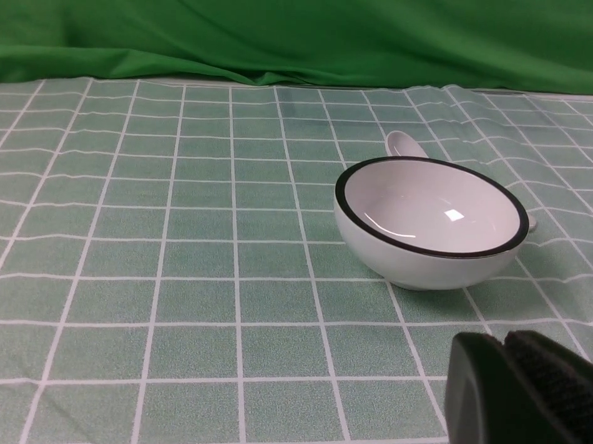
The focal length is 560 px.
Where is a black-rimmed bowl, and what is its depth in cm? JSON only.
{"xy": [428, 221], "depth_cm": 37.8}
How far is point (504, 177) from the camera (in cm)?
48.7
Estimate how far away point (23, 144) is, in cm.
47.5
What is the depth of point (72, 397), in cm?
27.6
